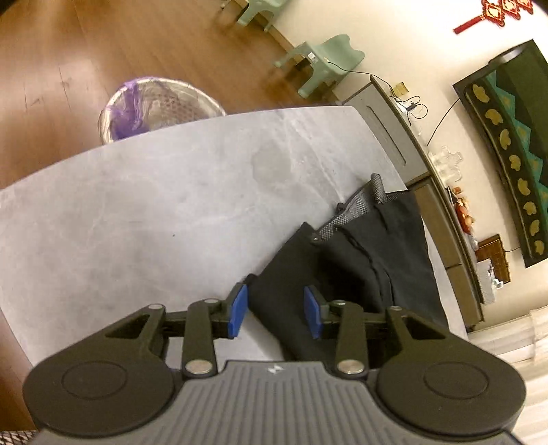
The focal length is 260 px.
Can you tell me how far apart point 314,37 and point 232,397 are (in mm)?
2063

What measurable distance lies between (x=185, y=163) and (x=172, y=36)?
129.2 centimetres

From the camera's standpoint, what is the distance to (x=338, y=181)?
317 millimetres

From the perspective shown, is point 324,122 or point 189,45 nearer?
point 324,122

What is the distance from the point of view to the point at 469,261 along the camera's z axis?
1.25 m

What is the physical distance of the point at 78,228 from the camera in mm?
111

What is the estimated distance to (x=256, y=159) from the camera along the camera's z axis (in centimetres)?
23.1

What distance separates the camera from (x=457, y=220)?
122.5 centimetres

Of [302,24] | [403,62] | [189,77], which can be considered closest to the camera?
[189,77]

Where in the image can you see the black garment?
(359, 260)

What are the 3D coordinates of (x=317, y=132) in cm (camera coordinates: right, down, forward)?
(5.8, -13.8, 33.9)

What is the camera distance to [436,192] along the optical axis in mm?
1238

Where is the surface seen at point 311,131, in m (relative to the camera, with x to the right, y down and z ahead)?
(0.048, -0.135, 0.328)

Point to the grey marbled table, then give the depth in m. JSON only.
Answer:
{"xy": [171, 205], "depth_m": 0.158}

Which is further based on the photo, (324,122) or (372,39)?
(372,39)

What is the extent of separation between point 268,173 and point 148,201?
0.12 metres

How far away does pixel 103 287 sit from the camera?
0.11m

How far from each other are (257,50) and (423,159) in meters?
1.26

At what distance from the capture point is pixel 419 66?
1.20 m
